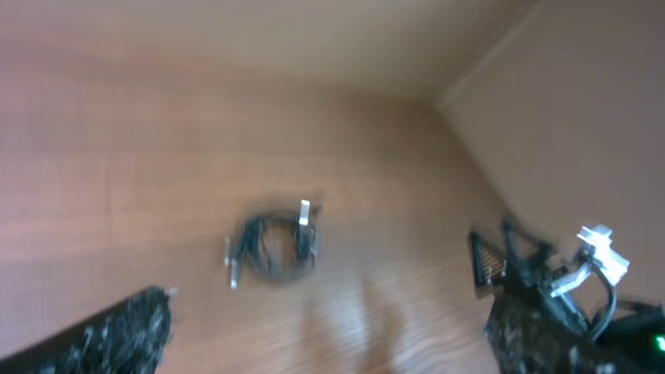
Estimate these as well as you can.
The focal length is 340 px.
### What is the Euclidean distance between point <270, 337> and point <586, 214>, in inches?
31.8 inches.

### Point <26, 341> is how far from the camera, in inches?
11.5 inches.

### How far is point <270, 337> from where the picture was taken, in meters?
0.404 meters.

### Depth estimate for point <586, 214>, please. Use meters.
0.810 meters.

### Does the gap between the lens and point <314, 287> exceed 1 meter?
No.

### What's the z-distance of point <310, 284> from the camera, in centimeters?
47.4 centimeters.

